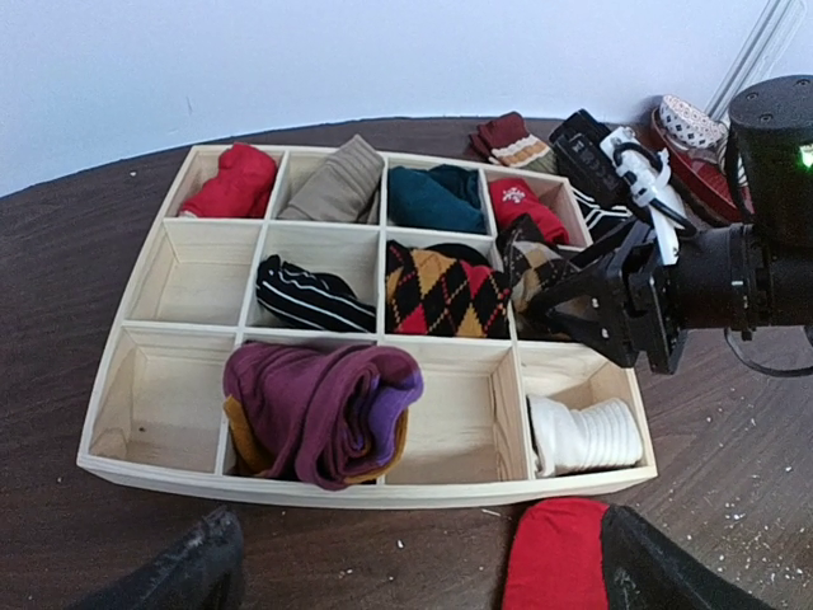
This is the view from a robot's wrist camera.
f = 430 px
- How much reach is still needed along the approach axis to get level with the wooden tray at (156,426)?
- 119 mm
- How far must the arm move sideways so the gripper is aligned with the wooden tray at (156,426)?
- 173 mm to the left
